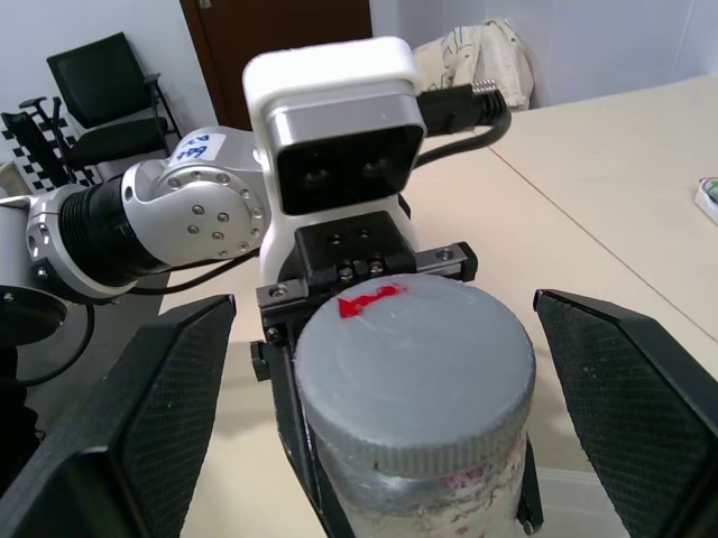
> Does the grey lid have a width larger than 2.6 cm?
Yes.
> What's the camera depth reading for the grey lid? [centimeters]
Somewhere near 7.5 cm.
